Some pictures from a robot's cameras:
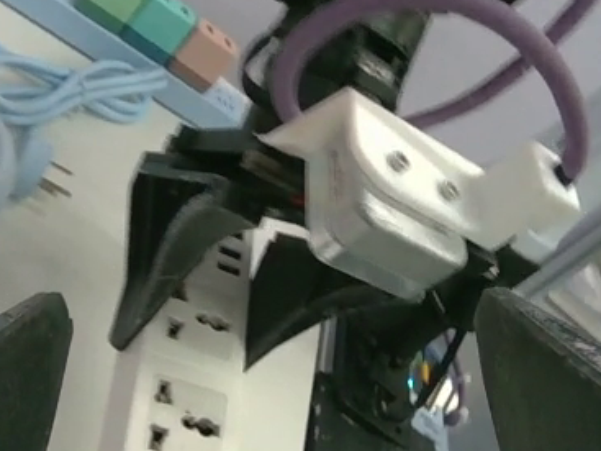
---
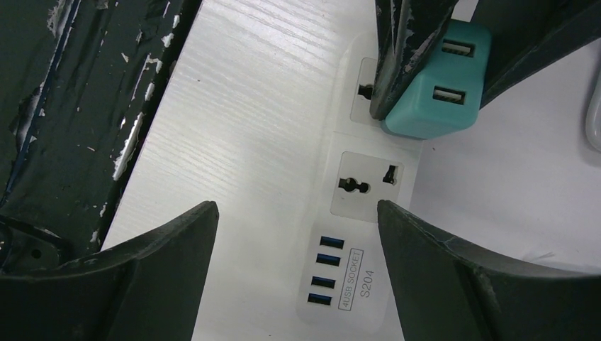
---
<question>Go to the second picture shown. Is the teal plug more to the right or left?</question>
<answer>right</answer>
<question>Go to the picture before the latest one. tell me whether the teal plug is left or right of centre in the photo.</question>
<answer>left</answer>
